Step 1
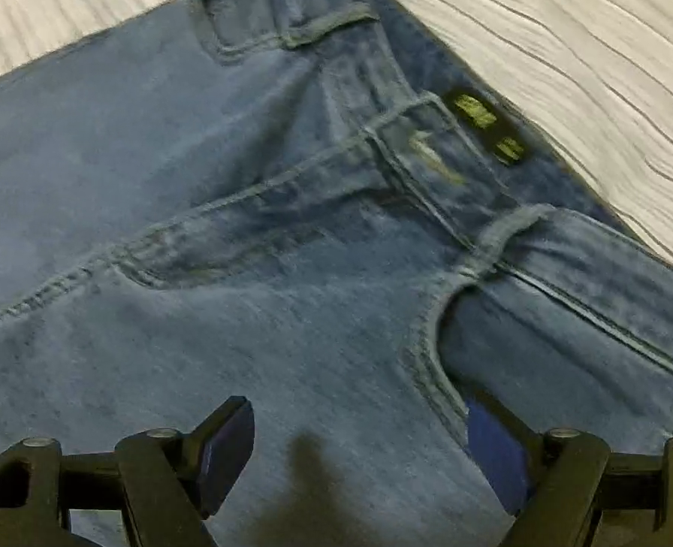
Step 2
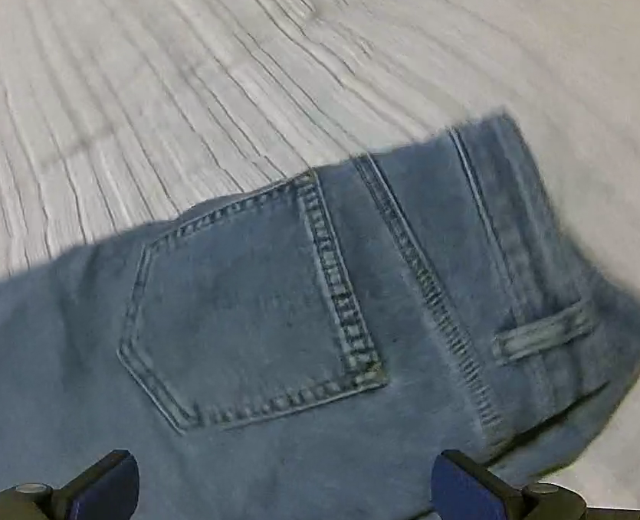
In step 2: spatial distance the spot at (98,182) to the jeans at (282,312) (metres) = 0.20
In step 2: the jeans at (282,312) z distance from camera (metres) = 0.28
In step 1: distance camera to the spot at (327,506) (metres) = 0.18
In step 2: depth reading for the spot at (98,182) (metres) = 0.39
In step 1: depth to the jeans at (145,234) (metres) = 0.23
